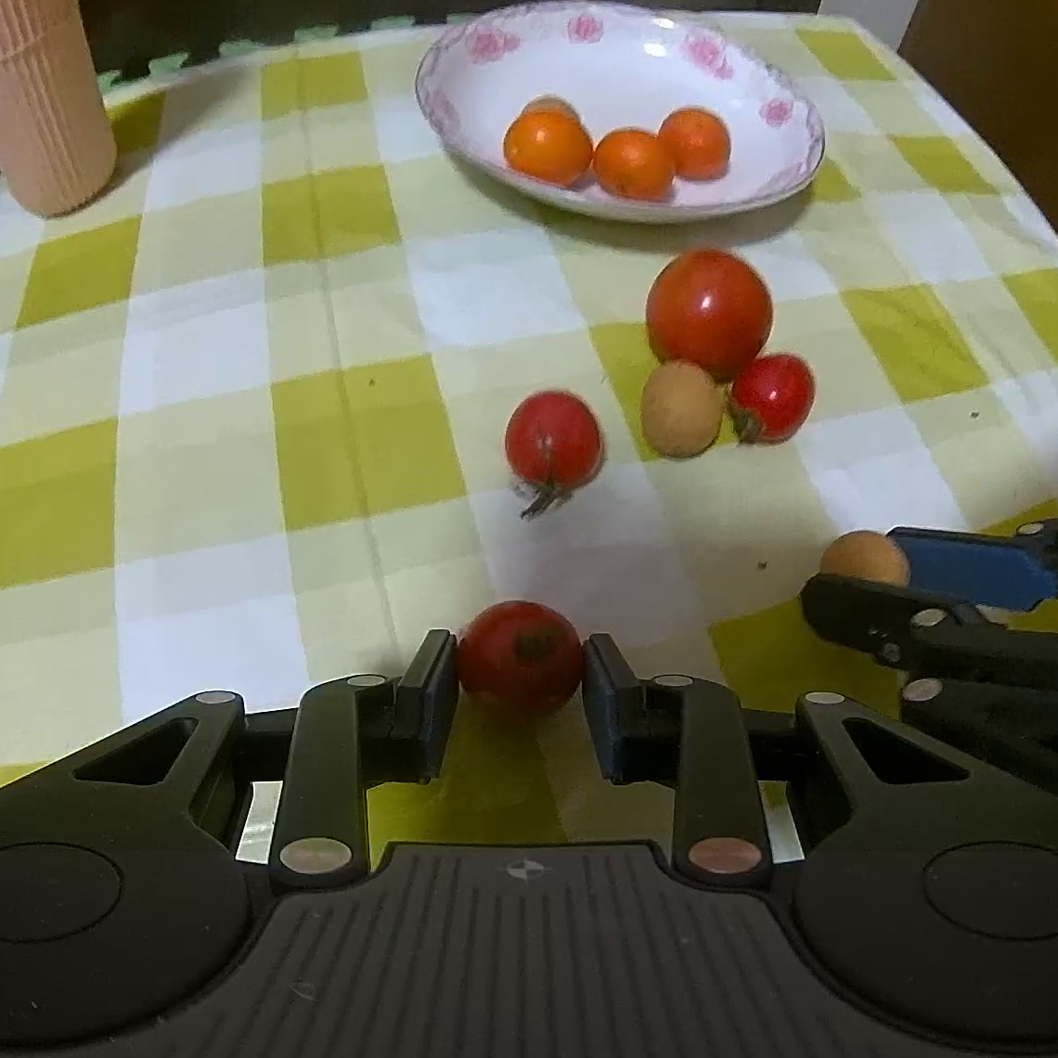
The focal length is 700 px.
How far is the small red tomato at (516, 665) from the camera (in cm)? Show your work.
Real span ≈ 2.4 cm
Edges: (496, 707), (546, 607)
Span in the image = √((546 - 496)² + (707 - 607)²) = 112 px
Depth = focal length × real span / span in the image = 700 × 2.4 / 112 = 15.0 cm
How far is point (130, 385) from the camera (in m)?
0.22
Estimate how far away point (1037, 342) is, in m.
0.26
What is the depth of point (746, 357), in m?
0.22
